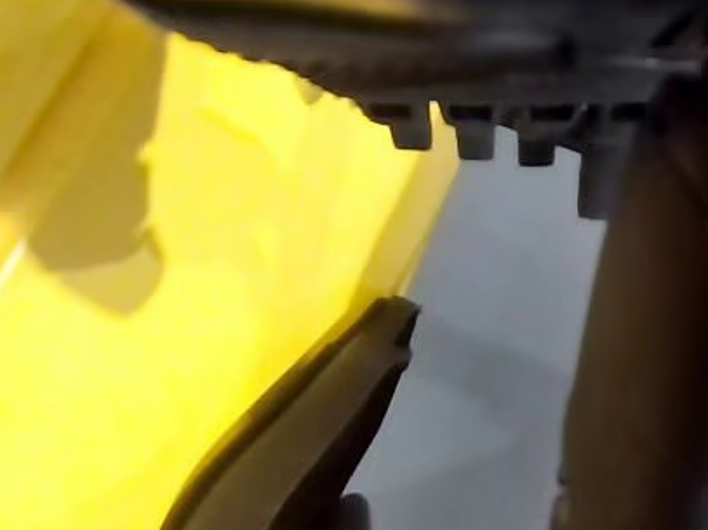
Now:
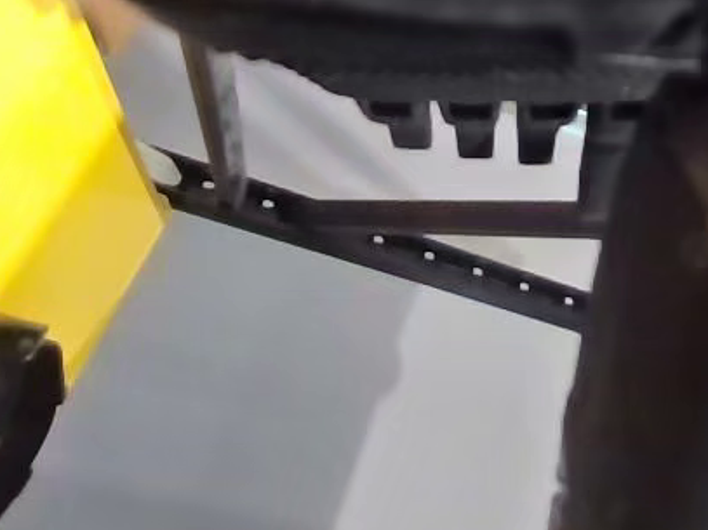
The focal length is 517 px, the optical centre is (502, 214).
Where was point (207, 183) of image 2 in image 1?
hidden
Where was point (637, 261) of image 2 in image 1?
on the gripper
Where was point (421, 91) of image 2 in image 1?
on the gripper
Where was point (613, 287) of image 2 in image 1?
on the gripper
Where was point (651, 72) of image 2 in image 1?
on the gripper
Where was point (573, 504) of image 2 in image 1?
on the gripper
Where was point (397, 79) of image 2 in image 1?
on the gripper
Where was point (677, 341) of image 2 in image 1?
on the gripper
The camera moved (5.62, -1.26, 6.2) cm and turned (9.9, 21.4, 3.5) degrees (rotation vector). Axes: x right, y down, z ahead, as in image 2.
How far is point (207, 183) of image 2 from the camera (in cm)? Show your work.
Match in image 1: hidden, so can't triangulate
Depth ≈ 49.1 cm
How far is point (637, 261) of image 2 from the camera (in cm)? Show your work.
Match in image 1: it moves with the camera, so can't triangulate
Depth ≈ 5.7 cm
